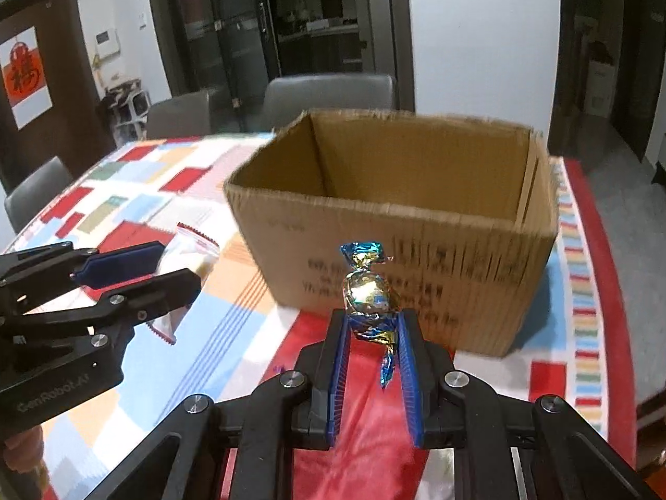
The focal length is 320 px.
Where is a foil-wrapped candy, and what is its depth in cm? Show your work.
Pixel: (372, 304)
Opposite edges: (346, 318), (398, 312)
Size in pixels = √((398 − 346)² + (318 − 312)²) = 52 px
True size ≈ 1.9 cm
Distance from the camera = focal length × true size ÷ size in pixels = 320 × 1.9 ÷ 52 = 11.7 cm
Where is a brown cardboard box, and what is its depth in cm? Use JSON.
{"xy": [456, 198], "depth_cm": 32.9}
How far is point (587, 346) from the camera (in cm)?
24.3
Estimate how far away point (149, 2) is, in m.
1.230
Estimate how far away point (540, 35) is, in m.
0.940
